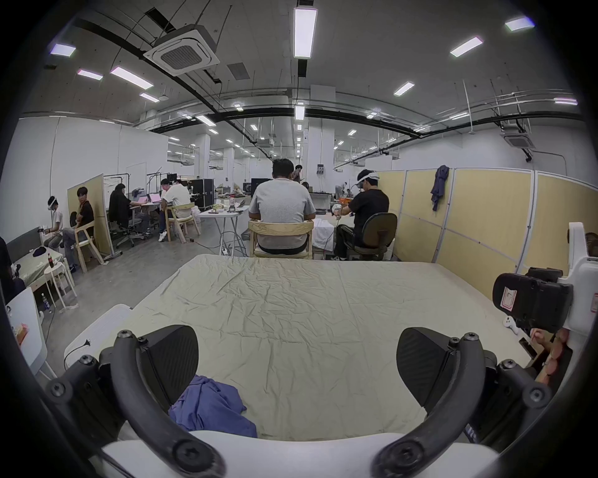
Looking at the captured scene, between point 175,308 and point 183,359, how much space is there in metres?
0.779

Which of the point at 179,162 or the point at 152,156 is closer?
the point at 152,156

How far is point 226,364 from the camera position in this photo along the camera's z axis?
436 mm

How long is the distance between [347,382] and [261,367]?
266mm

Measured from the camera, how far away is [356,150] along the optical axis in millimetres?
7454

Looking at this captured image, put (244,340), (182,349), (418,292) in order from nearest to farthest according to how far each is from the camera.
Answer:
1. (182,349)
2. (244,340)
3. (418,292)

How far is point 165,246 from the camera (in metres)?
2.565

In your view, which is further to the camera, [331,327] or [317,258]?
[317,258]

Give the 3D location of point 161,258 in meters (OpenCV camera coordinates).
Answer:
(-2.052, 0.275, 2.119)

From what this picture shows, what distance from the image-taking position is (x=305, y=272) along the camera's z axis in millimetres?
1064

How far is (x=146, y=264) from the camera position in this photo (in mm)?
1872

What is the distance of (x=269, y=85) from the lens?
4645 mm

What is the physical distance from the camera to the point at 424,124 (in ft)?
17.472

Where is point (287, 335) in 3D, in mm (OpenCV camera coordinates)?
(-43, 348, 586)

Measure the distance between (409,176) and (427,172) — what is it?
0.405 metres

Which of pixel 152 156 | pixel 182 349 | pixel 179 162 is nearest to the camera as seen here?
pixel 182 349

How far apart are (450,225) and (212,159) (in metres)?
9.103

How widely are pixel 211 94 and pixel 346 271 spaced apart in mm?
7898

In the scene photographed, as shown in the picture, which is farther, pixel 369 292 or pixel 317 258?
pixel 317 258

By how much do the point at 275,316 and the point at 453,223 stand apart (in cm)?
186.6

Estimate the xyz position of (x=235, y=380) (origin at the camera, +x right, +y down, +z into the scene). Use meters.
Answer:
(-0.186, 0.408, 0.388)

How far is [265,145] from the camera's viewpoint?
7.258 metres

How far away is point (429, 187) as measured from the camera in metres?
1.743
